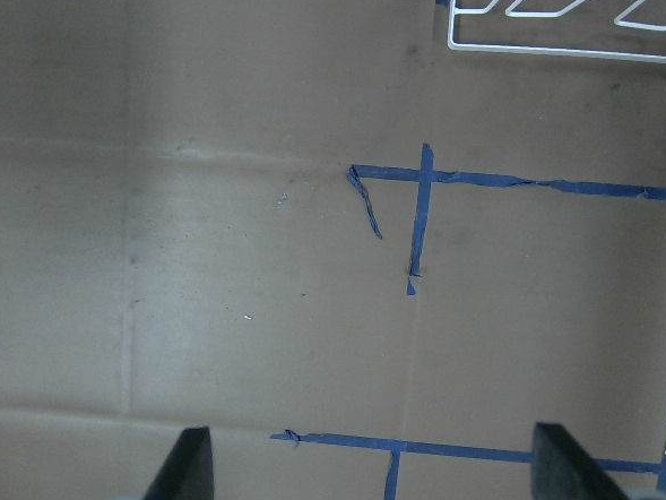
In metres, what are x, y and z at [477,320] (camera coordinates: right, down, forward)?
(0.125, 0.061, 0.455)

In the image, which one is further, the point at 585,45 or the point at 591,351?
the point at 591,351

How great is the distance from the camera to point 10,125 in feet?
1.458

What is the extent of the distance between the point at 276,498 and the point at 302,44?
0.402 m

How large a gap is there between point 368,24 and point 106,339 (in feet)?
1.156

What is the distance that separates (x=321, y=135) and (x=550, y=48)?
0.195 metres

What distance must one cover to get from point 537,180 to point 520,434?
225 millimetres

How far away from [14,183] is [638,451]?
0.597 m

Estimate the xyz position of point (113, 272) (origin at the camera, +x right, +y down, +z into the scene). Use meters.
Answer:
(-0.192, 0.019, 0.460)

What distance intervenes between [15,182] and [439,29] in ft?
1.246

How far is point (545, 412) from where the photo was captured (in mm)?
465

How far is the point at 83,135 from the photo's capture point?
0.443m

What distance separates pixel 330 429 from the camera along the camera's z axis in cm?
47.5

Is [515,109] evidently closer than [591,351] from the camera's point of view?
Yes

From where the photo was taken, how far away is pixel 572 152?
0.431 meters

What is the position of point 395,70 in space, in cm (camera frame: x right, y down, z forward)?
(5.0, -14.5, 42.6)

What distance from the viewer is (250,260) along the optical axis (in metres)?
0.455

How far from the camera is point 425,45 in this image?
1.386 feet

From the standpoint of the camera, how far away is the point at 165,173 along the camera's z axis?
0.446 m

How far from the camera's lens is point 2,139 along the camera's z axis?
447 millimetres
